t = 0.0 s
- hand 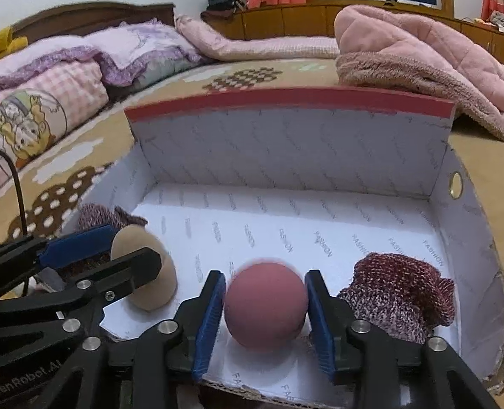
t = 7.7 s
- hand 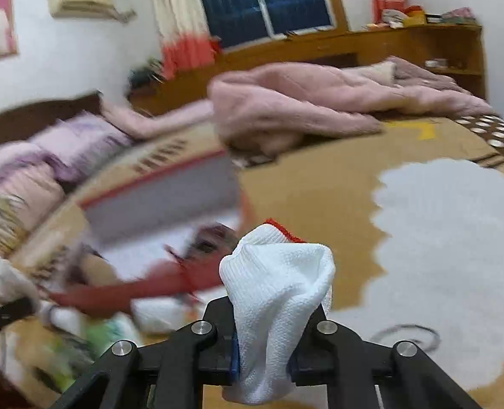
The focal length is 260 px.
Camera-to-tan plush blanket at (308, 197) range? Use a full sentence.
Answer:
Looking through the camera, the tan plush blanket at (308, 197) is about 33.5 cm away.
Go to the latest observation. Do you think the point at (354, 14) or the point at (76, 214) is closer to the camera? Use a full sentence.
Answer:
Checking the point at (354, 14) against the point at (76, 214), the one with less depth is the point at (76, 214).
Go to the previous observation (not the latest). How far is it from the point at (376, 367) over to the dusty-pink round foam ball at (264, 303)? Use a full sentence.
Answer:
In the real scene, the point at (376, 367) and the dusty-pink round foam ball at (264, 303) are separated by 4.8 cm, point to point.
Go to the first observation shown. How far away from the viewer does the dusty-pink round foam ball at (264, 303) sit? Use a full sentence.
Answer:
Seen from the camera, the dusty-pink round foam ball at (264, 303) lies at a depth of 9.2 cm.
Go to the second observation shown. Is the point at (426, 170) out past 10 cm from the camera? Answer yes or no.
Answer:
Yes
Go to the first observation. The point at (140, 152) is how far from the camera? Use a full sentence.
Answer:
Along the camera's viewing axis, the point at (140, 152) is 24.6 cm out.
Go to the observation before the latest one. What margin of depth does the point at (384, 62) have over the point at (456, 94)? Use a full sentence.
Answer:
How much farther the point at (384, 62) is than the point at (456, 94) from the camera: 5.0 cm.
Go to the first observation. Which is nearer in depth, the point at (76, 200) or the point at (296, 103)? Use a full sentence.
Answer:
The nearer to the camera, of the point at (76, 200) and the point at (296, 103), is the point at (296, 103).
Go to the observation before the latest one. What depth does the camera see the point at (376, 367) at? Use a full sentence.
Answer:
The estimated depth of the point at (376, 367) from the camera is 5.5 cm.
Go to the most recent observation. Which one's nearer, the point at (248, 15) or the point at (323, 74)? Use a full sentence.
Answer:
Measured from the camera, the closer of the point at (248, 15) and the point at (323, 74) is the point at (323, 74).
